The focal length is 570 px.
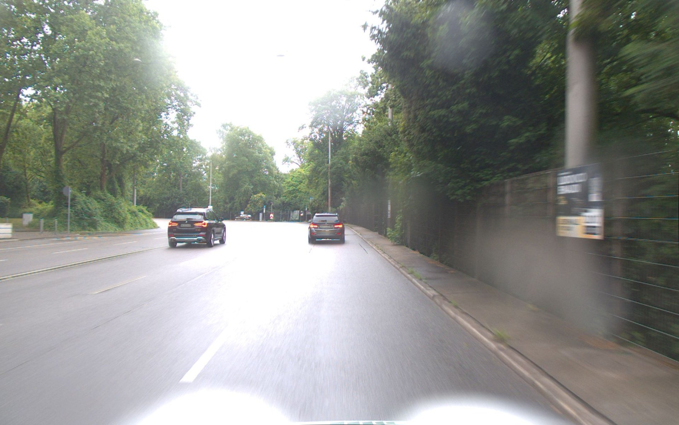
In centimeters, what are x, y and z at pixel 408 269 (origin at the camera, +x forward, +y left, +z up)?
(1382, -154, -139)

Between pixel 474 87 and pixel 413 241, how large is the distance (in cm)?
1116

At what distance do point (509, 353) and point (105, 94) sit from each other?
1620 inches

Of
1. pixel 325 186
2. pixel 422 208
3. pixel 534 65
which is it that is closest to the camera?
pixel 534 65

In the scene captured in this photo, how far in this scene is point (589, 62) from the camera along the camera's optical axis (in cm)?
816

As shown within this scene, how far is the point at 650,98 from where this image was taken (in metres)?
5.11

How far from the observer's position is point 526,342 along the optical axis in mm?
6184

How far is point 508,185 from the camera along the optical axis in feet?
33.1

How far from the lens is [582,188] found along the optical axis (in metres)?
7.15

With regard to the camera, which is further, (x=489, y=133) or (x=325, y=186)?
(x=325, y=186)

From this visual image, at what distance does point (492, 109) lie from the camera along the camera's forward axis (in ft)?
37.2

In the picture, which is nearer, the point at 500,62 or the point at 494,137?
the point at 500,62

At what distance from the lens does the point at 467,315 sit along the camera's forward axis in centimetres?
808

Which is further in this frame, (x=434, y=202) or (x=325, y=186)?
(x=325, y=186)

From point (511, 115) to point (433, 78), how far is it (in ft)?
5.35

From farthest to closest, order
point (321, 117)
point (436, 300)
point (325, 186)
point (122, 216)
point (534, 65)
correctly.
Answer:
point (325, 186) > point (321, 117) > point (122, 216) > point (534, 65) > point (436, 300)

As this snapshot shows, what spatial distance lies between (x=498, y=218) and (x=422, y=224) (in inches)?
275

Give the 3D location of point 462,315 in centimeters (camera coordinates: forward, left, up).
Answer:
(816, -168, -145)

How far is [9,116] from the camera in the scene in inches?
2125

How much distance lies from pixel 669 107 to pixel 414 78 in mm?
7263

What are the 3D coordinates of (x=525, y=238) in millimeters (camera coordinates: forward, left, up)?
(10040, -3173, -493)

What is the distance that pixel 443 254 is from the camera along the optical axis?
15900 mm

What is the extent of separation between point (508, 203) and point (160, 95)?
4394 centimetres
